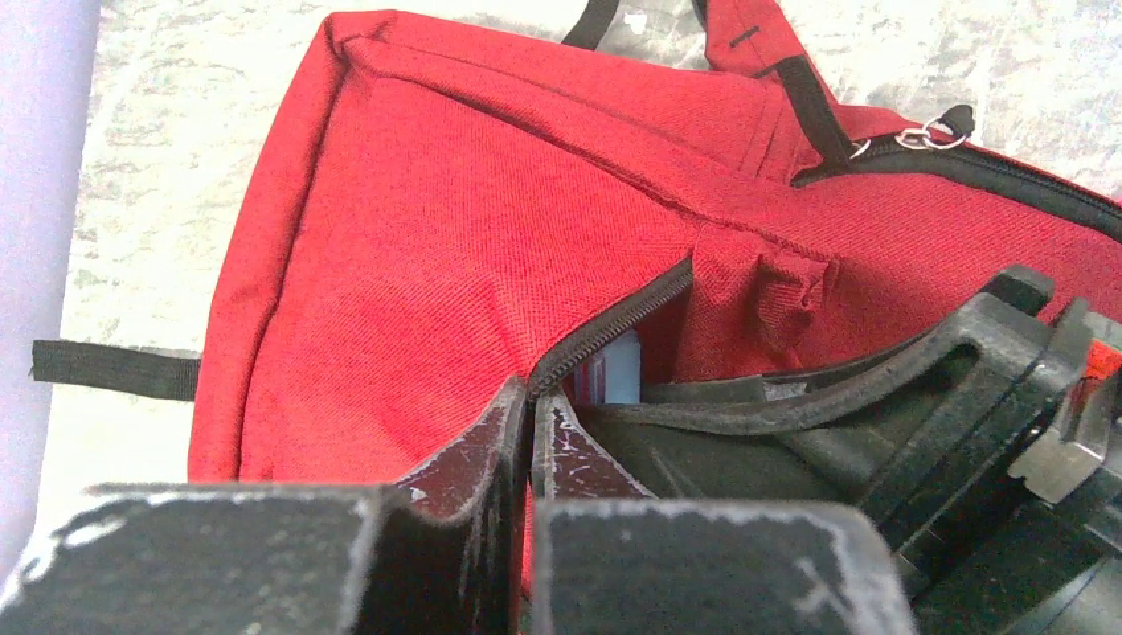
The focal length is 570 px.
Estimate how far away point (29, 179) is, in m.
0.332
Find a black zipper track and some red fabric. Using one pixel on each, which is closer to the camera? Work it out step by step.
Black zipper track: at (605, 327), depth ≈ 13.9 cm
Red fabric: at (500, 171), depth ≈ 18.1 cm
Depths: 13.9 < 18.1
Closer: black zipper track
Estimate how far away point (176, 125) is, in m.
0.337
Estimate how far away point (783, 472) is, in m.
0.125
